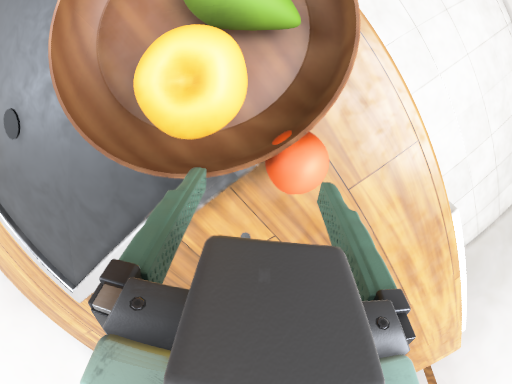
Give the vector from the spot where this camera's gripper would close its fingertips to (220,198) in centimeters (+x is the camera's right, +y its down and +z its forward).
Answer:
(-5.9, 1.5, 19.5)

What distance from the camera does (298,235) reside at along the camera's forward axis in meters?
0.390

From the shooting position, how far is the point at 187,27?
136mm

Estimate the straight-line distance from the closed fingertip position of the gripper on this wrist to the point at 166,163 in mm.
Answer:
140

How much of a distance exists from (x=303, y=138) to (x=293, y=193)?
0.196 ft

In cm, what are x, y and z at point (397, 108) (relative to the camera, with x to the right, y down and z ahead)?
(20.1, -11.9, 28.6)

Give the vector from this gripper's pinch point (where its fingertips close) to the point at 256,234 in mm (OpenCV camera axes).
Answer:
(-4, 75, 224)

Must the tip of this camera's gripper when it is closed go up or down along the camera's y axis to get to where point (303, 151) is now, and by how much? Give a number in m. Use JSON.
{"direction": "up", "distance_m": 0.035}

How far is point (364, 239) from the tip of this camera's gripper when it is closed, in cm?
8.3

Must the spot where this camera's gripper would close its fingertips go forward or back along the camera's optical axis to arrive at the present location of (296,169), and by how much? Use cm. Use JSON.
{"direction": "forward", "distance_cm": 6.2}

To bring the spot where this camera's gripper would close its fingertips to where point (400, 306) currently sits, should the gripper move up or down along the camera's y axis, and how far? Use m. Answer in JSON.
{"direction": "down", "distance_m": 0.046}

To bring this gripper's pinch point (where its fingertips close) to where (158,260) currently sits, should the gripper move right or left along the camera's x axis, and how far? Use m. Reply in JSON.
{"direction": "left", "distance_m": 0.043}

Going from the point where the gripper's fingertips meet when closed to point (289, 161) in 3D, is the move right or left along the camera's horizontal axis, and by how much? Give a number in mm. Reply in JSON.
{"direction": "right", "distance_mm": 28}

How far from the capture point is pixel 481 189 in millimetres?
1258

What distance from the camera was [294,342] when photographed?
0.029 meters

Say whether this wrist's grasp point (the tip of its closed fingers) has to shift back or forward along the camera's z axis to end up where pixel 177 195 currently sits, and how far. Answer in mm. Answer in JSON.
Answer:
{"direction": "back", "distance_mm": 44}

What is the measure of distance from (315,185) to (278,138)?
0.064 m

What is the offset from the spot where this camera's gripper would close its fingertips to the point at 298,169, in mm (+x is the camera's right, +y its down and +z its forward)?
(36, -17, 62)

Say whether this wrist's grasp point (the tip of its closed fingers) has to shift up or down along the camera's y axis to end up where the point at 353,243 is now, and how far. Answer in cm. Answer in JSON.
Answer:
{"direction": "down", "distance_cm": 2.9}

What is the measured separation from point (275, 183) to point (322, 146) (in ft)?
0.209
